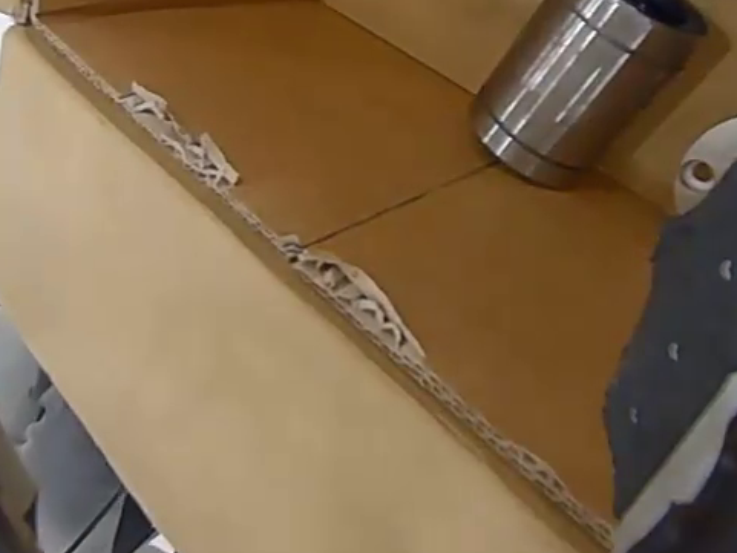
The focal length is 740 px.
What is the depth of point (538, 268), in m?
0.221
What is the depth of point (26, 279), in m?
0.287
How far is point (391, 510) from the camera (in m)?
0.178
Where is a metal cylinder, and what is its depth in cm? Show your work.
Location: (586, 66)
Edges: (523, 31), (637, 113)
Size in the image = √((637 - 523)² + (113 - 31)²) = 140 px
True size ≈ 4.8 cm
Distance from the camera = focal length × true size / size in the image = 740 × 4.8 / 140 = 25.4 cm
